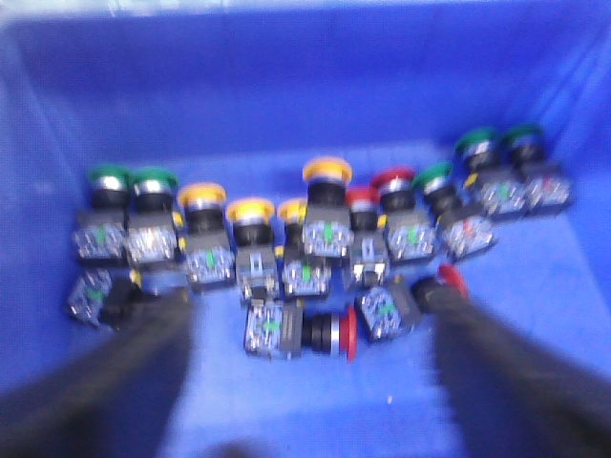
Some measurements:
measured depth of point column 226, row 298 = 358 mm.
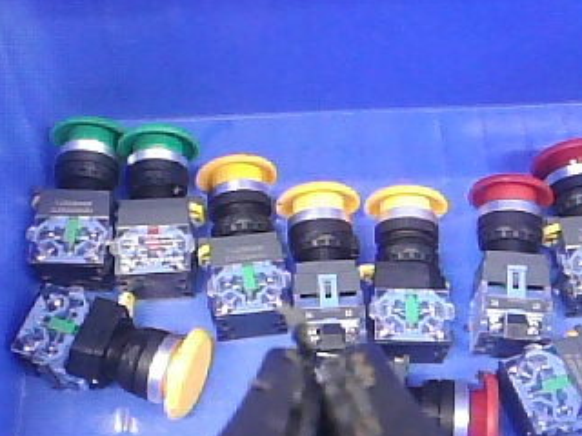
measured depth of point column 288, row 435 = 92 mm.
